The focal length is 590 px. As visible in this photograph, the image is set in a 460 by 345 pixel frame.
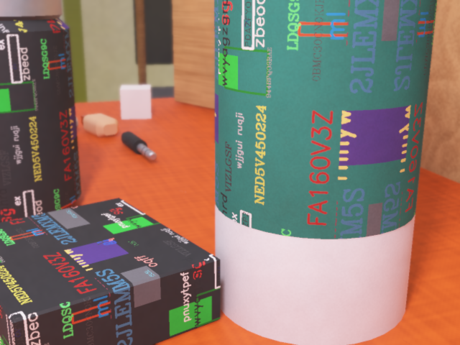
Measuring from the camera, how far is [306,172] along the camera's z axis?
18.5cm

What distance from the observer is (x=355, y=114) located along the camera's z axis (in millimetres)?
179

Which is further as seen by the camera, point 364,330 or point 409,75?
point 364,330

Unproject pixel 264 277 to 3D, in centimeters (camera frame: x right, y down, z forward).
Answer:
(1.2, 3.6, 20.1)

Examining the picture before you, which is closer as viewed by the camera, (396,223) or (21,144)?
(396,223)

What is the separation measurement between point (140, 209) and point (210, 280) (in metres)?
0.129

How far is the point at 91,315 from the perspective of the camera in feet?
0.605

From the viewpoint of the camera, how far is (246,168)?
19.6 cm

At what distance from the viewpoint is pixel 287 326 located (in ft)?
0.665

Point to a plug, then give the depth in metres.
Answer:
(137, 145), 0.439 metres

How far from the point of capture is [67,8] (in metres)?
3.227

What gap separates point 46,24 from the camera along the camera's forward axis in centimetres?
29.0

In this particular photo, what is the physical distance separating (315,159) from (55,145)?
6.59 inches

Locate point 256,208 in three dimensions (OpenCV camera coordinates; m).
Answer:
(0.009, 0.012, 0.196)

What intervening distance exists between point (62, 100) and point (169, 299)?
0.146m

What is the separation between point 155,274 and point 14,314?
0.152ft

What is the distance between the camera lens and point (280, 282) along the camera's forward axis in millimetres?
199

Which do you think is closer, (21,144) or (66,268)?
(66,268)
